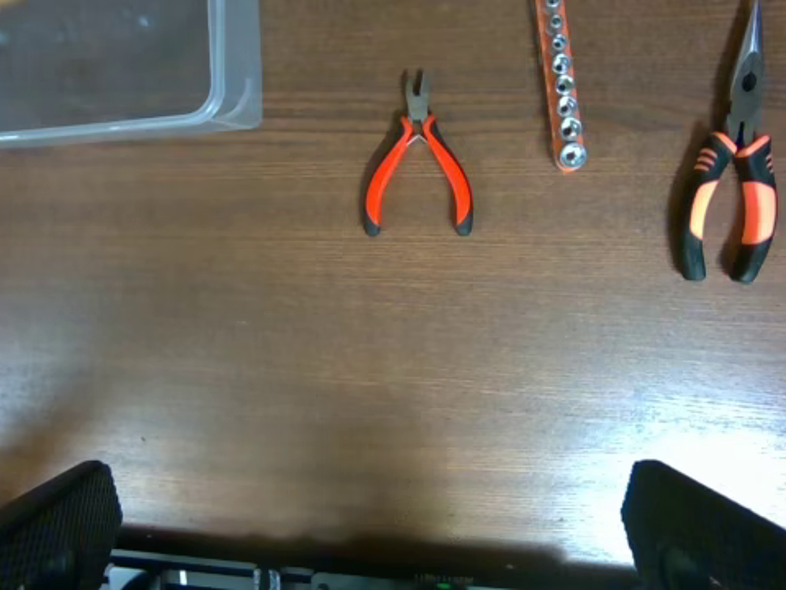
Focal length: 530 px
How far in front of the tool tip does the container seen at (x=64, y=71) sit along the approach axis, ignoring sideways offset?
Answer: 0.363 m ahead.
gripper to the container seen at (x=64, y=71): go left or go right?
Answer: Left, judging by the image.
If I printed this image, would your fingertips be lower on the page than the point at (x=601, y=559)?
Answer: No.
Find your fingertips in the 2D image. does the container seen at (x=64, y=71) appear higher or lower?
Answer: The container seen at (x=64, y=71) is higher in the 2D image.
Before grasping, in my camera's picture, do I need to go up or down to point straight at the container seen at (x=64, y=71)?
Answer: Up, as the camera sees it.
